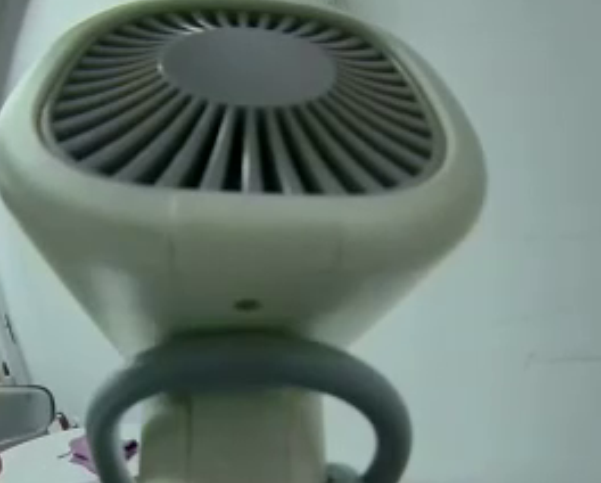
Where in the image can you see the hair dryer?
(242, 165)

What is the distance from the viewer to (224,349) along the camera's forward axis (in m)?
0.054

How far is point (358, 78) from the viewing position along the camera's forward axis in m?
0.073

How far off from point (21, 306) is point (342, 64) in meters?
2.621

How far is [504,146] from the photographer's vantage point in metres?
0.290

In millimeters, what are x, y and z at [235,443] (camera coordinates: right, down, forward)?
(-11, 37, 55)

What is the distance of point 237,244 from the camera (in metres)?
0.044

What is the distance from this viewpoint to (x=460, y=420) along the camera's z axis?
32.3 centimetres

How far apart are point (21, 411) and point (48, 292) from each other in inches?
59.25

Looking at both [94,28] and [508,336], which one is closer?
[94,28]

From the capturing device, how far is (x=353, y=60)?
0.077 m

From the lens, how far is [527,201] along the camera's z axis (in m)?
0.284

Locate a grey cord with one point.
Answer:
(242, 361)

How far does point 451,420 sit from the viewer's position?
0.329 meters

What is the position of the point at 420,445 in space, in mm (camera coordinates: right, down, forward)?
(146, 224, 349)

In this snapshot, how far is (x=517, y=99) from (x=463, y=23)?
0.083 metres

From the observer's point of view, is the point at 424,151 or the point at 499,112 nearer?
the point at 424,151

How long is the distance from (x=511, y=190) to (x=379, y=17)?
208mm

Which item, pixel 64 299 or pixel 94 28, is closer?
pixel 94 28
